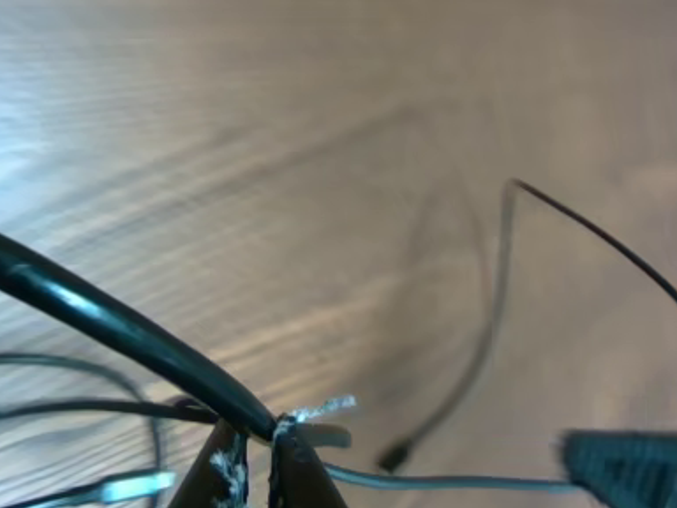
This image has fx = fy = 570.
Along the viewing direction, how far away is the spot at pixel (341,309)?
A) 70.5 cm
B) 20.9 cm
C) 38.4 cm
C
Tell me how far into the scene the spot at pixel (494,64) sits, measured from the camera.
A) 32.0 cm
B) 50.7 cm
B
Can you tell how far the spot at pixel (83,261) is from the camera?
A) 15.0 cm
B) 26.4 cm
B
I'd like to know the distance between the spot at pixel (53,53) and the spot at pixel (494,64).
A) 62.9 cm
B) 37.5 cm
B
